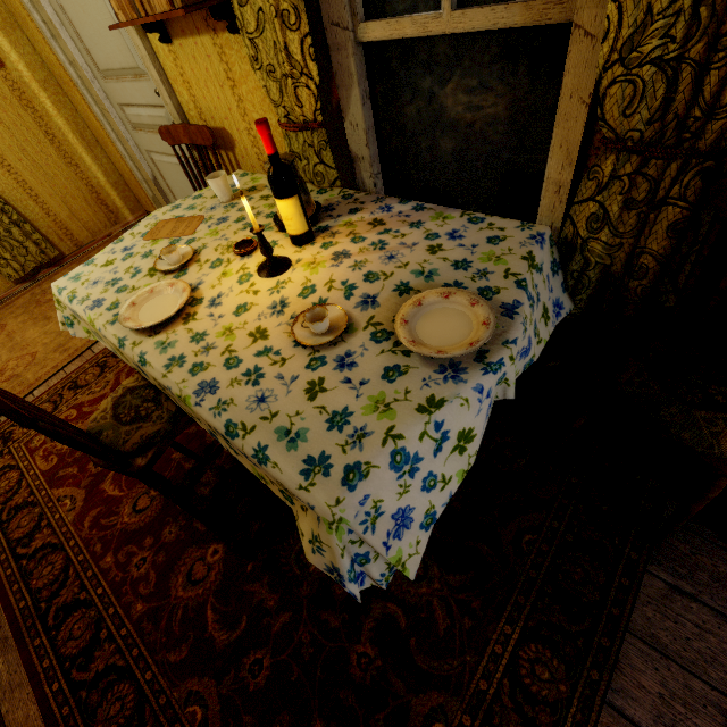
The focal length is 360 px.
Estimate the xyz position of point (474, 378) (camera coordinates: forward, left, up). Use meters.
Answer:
(1.00, -0.30, -0.04)

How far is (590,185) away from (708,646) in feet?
5.13

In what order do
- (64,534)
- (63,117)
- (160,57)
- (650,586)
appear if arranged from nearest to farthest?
(650,586) < (64,534) < (160,57) < (63,117)

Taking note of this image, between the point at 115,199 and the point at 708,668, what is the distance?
569 cm

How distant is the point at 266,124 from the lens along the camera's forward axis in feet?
4.18

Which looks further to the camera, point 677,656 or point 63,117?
point 63,117

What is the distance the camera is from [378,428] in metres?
0.95

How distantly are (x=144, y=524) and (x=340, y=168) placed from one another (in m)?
2.13

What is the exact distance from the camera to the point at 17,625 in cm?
165

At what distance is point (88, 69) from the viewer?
3.02 m

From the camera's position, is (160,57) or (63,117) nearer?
(160,57)

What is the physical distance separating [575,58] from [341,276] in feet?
3.22

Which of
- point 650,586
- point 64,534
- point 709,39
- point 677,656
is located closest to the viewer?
point 709,39

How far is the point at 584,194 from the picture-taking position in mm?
1217

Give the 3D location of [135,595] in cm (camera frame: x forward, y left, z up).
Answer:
(163, 102, -104)

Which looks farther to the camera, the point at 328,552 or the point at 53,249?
the point at 53,249

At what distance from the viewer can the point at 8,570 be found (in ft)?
5.98

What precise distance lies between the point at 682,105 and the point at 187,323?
5.41 feet

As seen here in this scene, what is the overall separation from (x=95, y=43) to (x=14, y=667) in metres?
3.90

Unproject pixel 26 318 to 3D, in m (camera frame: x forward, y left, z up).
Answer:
(3.37, 3.13, 0.42)

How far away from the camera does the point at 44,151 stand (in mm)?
3553

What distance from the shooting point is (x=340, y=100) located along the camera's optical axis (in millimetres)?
1671

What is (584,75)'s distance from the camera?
3.62 ft
